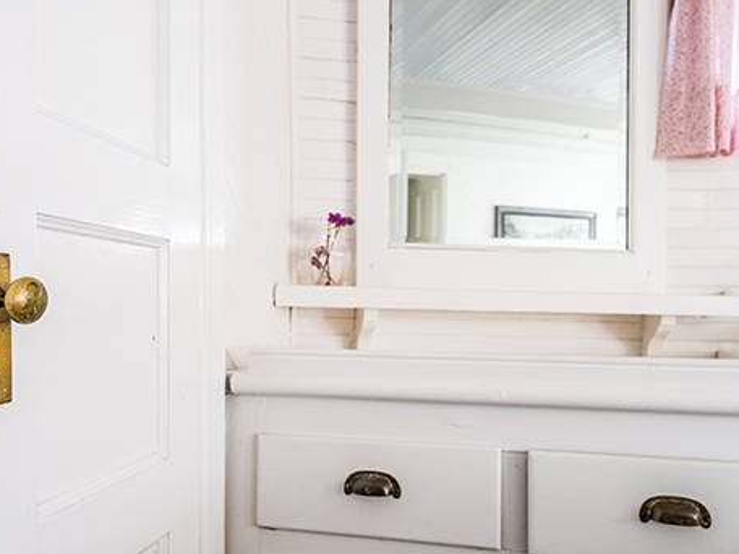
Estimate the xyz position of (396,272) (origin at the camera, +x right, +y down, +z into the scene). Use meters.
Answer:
(0.06, -0.01, 1.54)

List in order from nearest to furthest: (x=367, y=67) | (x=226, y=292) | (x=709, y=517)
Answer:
(x=709, y=517) < (x=226, y=292) < (x=367, y=67)

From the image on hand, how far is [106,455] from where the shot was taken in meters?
0.72

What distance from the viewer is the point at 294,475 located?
1.04m

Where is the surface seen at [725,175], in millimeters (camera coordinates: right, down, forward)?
(871, -247, 1560)

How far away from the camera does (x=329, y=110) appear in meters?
1.57

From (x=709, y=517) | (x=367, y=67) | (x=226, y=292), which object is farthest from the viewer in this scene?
(x=367, y=67)

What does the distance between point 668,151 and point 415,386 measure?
962mm

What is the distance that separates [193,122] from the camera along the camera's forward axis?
962 mm

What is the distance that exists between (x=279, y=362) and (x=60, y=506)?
0.48 m

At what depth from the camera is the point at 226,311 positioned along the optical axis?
3.60ft

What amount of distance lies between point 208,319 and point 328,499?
1.23ft

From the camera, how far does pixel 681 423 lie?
0.98m

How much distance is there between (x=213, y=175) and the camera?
3.37 feet

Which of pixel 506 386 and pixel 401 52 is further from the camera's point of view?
pixel 401 52

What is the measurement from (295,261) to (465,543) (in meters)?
0.82

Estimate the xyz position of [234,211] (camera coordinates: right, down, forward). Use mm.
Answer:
(-271, -130, 1187)

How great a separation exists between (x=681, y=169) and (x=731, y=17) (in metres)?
0.37

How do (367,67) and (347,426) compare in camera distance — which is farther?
(367,67)

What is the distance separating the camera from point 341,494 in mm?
1022

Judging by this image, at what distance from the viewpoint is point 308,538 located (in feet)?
3.40

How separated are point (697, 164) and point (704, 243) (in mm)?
197

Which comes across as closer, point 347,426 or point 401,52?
point 347,426
